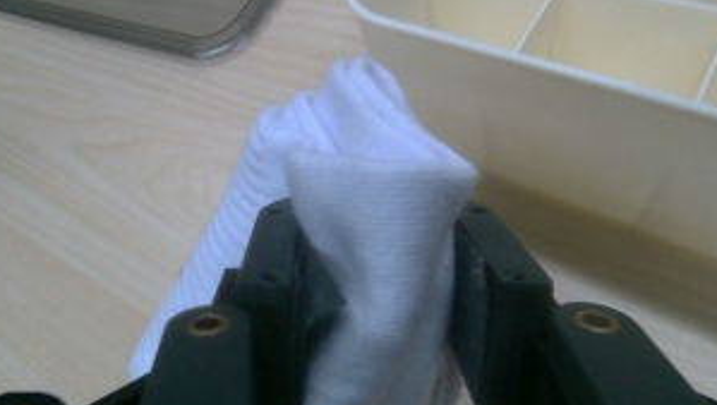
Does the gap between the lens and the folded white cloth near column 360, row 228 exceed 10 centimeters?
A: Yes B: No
B: No
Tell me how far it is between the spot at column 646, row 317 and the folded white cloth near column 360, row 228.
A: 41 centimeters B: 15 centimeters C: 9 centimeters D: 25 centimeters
B: 15 centimeters
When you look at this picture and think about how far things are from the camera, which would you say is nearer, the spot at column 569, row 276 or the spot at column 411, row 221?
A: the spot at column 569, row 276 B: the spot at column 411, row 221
B: the spot at column 411, row 221
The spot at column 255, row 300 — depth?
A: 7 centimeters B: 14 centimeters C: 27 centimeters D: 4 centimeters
A: 7 centimeters
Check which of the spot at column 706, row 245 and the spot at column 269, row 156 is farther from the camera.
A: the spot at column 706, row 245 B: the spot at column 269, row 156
A: the spot at column 706, row 245
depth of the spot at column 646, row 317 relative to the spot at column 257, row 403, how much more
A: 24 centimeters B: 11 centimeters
B: 11 centimeters
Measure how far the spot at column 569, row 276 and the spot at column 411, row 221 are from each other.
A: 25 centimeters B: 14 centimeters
B: 14 centimeters
